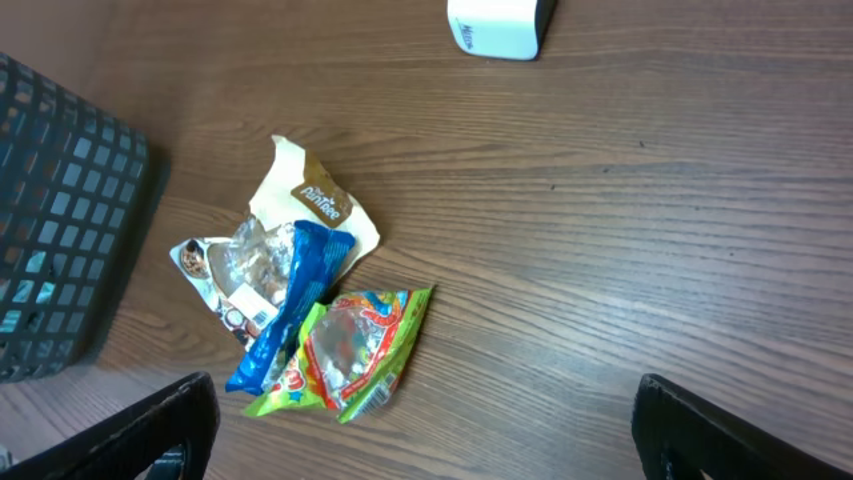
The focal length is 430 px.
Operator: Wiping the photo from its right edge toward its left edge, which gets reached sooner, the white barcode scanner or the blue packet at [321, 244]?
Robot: The white barcode scanner.
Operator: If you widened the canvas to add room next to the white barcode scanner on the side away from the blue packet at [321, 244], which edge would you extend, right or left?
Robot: Right.
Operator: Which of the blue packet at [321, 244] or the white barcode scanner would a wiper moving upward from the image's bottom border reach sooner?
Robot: The blue packet.
